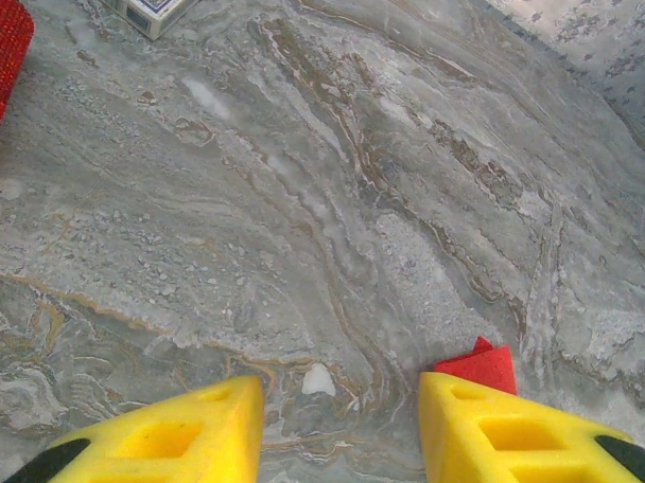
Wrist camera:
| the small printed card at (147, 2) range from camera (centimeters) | 22.9 |
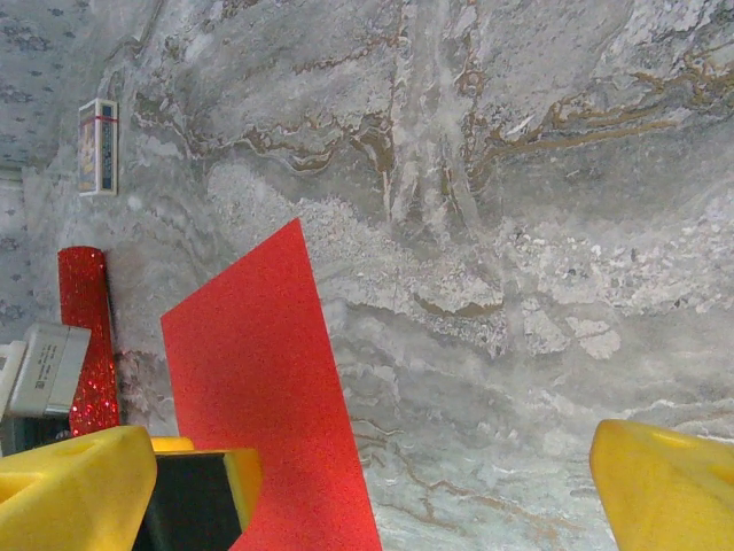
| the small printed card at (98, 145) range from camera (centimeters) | 41.5 |
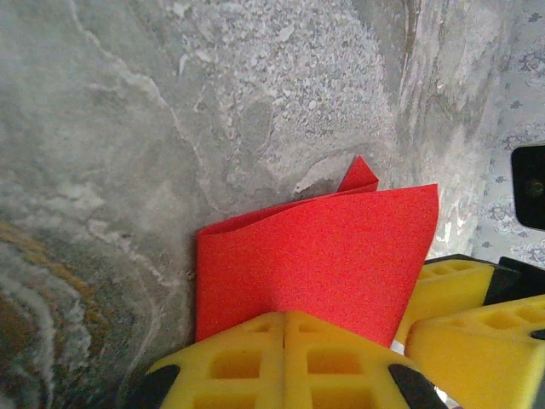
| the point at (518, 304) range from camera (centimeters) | 12.2 |
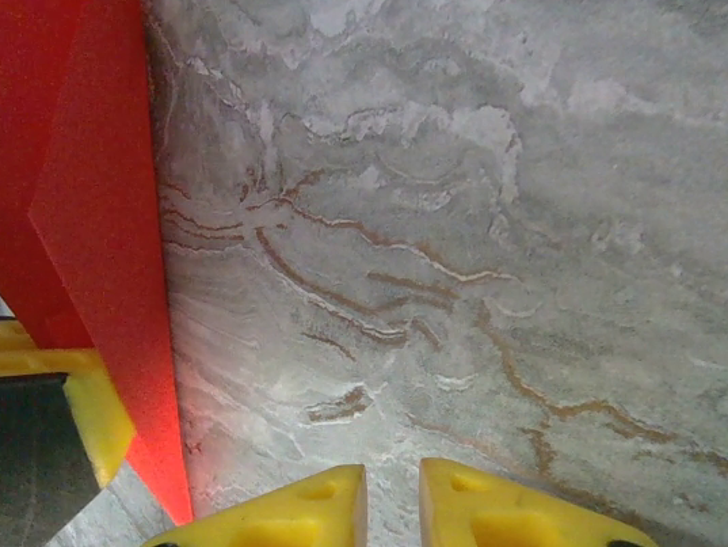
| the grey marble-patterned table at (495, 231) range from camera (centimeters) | 9.3 |
